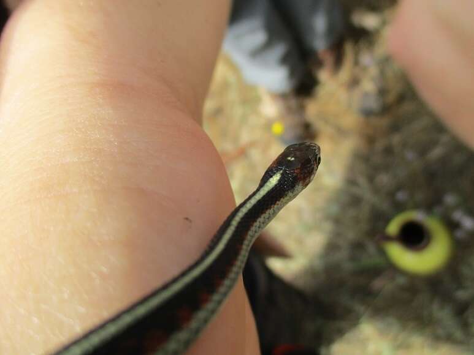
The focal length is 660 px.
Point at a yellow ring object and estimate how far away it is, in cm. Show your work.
Position in the image: (422, 251)
Edge pixels: (385, 232), (451, 255)
Span in the image = √((451 - 385)² + (255 - 232)²) = 70 px
True span ≈ 9.0 cm
Distance = focal length · true span / span in the image = 660 · 9.0 / 70 = 84.9 cm
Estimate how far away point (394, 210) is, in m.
0.908
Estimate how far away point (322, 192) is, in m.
0.962
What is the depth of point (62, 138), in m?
0.568
